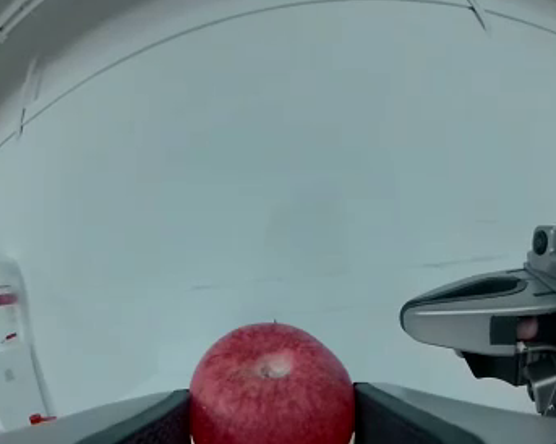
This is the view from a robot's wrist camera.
pixel x=383, y=239 camera distance ... 71.4 centimeters
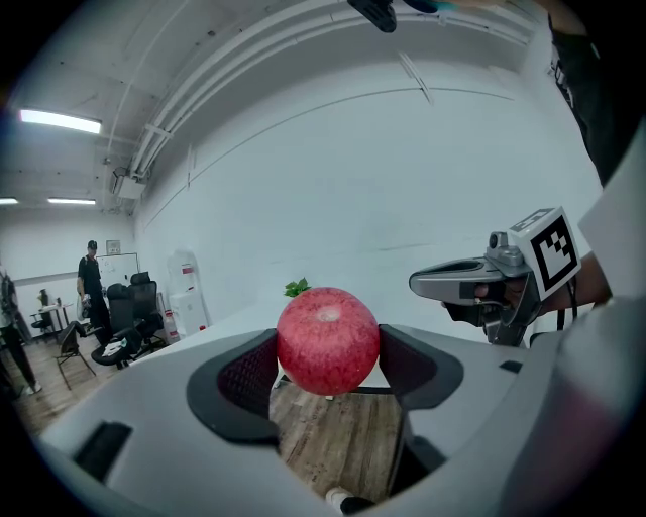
pixel x=209, y=177 camera distance ... 127.5 centimeters
